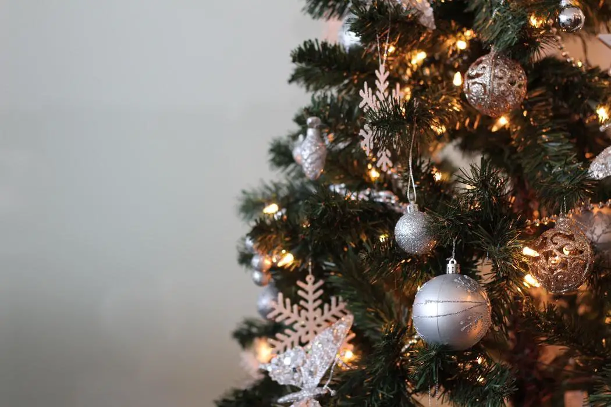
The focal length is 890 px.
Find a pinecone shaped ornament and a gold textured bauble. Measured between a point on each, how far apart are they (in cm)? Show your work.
Pinecone shaped ornament: at (313, 150), depth ≈ 89.6 cm
Gold textured bauble: at (562, 257), depth ≈ 74.8 cm
Offset across the image ≈ 22.9 cm
Depth offset = 89.6 - 74.8 = 14.8 cm
Distance = sqrt(offset across the image^2 + depth offset^2) = sqrt(22.9^2 + 14.8^2) = 27.3 cm
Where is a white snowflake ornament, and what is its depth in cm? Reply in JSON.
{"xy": [375, 106], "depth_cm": 79.0}
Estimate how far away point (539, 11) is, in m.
0.762
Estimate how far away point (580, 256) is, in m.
0.752
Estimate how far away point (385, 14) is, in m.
0.806
